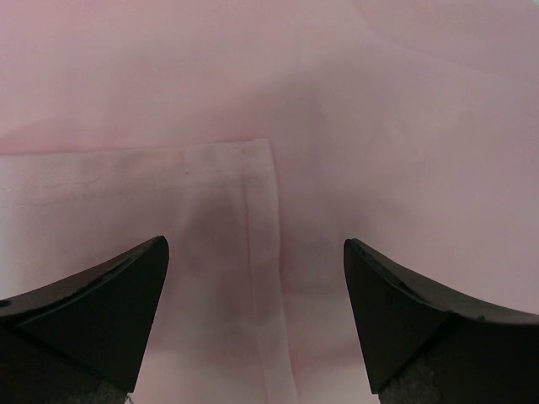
(1) Which way should I jog the tool to line it up with the pink cloth located at (393,108), left or right? Answer in a sentence.
Solution: To center on the pink cloth located at (393,108), the arm must translate right.
(2) How much does the wrist need to advance for the fingertips to be even with the pink cloth located at (393,108), in millimetres? Answer in a sentence.
Solution: The remaining forward travel before the fingers are even with the pink cloth located at (393,108) is 69 millimetres.
